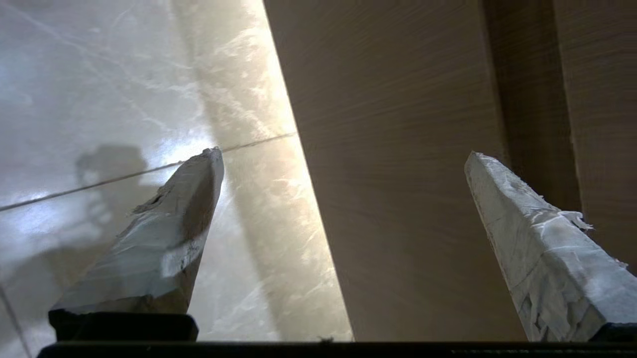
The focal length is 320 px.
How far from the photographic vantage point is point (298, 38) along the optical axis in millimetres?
324

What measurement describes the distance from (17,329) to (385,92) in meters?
0.571

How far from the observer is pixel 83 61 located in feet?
1.523

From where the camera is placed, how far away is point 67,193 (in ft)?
1.505

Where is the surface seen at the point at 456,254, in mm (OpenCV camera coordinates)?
(90, 49, 211)

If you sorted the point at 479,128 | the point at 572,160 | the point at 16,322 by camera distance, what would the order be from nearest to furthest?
the point at 572,160 → the point at 479,128 → the point at 16,322

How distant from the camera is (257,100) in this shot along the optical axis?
1.882 ft

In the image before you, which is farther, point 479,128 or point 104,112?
point 104,112

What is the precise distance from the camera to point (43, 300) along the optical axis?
0.450m

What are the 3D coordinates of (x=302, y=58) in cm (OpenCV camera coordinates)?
(-1.7, -12.2, 32.6)

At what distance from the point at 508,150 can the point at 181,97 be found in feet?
1.626

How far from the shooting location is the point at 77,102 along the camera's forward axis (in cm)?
46.2

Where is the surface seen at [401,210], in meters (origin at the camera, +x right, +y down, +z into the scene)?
(0.063, 0.024, 0.249)

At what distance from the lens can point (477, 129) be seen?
0.166 metres

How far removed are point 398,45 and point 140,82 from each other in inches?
17.51

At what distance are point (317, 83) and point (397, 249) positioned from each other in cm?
17.1

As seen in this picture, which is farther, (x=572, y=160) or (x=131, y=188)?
(x=131, y=188)

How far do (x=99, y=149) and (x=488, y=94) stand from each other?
0.517 metres

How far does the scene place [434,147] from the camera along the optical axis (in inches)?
7.79

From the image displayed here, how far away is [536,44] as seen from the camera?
12.9 cm

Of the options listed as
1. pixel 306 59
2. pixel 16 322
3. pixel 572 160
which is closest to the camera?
pixel 572 160

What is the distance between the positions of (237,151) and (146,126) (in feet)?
0.471

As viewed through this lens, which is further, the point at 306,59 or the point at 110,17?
the point at 110,17
